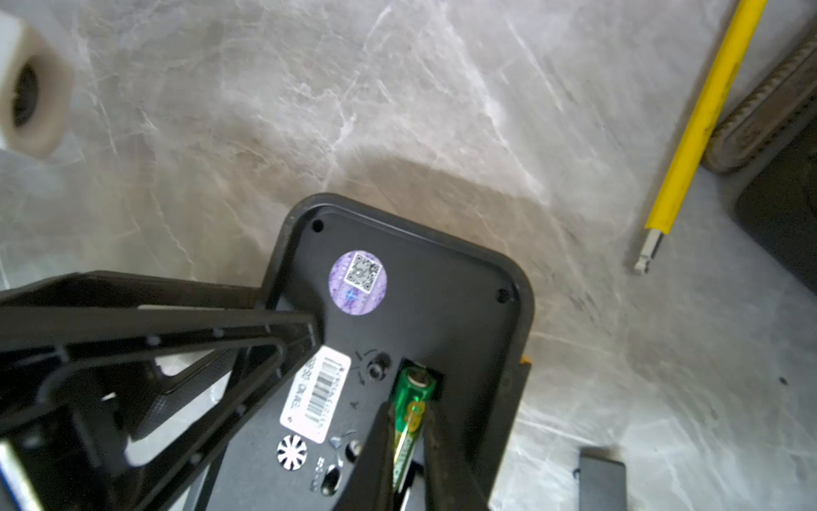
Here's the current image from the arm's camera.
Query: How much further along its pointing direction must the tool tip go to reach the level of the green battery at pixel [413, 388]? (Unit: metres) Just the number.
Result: 0.009
